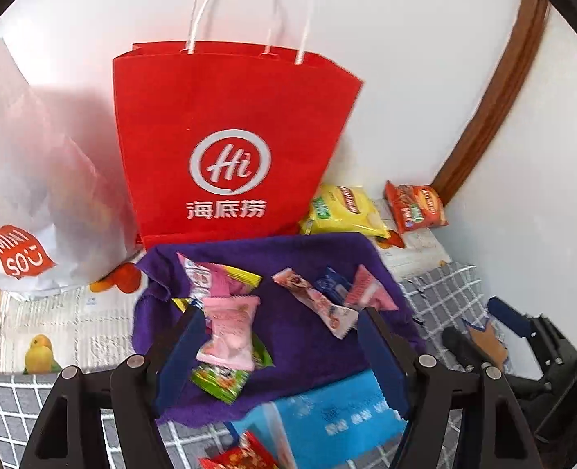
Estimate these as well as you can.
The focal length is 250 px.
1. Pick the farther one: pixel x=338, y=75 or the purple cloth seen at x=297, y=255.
The purple cloth seen at x=297, y=255 lies farther out.
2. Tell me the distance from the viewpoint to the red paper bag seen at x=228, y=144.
Depth: 23.2 cm.
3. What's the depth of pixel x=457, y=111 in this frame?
It's about 42.8 cm away.
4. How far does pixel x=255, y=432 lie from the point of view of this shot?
20.4 cm from the camera.
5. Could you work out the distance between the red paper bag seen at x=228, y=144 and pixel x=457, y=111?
roughly 52.2 cm
